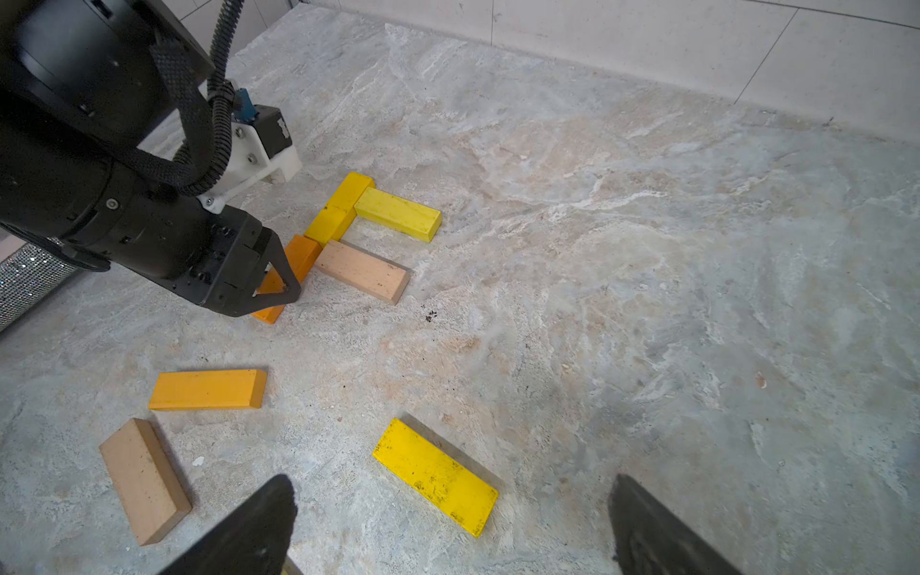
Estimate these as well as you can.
[request] In the direction the fingers point, how far is the yellow side bar @ (394,212) ahead of the jaws in millimeters? Format: JSON
[reply] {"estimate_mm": 278}
[request] lateral offset of the yellow block @ (419,464) from the gripper fingers in millimeters? Format: JSON Positive means right.
[reply] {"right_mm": -20}
[request] How far should I advance the hand so its fingertips are level with the orange block @ (302,252) in millimeters? Format: JSON
[reply] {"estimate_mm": 251}
[request] How far does the camera sit from the yellow block @ (419,464) in millimeters? Format: JSON
[reply] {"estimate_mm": 235}
